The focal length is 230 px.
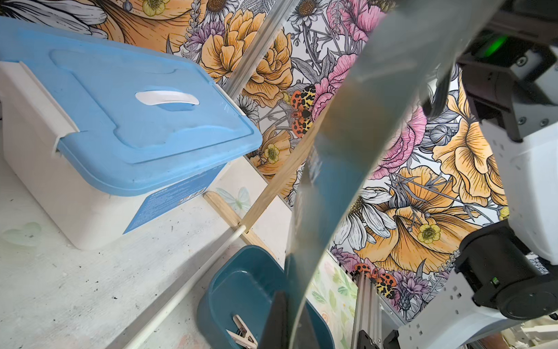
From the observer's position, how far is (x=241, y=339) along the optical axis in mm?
372

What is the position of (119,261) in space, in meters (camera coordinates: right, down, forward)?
(-0.236, 0.120, 0.353)

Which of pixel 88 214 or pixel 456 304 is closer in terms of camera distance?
pixel 88 214

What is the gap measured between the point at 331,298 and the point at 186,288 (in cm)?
38.8

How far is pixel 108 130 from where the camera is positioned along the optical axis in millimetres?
262

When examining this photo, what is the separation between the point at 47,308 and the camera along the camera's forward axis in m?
0.279

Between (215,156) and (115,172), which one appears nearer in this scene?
(115,172)

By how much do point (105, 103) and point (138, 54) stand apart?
0.154 metres

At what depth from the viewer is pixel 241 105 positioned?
828mm

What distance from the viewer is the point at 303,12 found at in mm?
674

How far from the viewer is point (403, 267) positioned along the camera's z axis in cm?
72.1

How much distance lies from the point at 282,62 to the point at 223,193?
1.419ft

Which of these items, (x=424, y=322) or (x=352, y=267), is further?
(x=352, y=267)

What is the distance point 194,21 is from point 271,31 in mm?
265

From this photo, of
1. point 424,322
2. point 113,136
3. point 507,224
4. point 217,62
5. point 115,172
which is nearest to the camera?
point 115,172

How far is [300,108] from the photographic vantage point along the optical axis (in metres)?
0.744

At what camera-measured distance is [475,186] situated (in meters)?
0.594

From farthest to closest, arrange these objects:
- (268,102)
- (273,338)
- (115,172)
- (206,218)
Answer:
(268,102), (206,218), (115,172), (273,338)

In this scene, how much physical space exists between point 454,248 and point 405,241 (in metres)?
0.130

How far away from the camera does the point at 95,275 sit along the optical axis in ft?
1.070

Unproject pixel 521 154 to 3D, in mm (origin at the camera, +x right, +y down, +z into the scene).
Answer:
(223, -17, 201)

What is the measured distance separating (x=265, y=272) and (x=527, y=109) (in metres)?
0.433

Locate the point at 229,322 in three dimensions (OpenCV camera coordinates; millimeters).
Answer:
(-81, 232, 390)
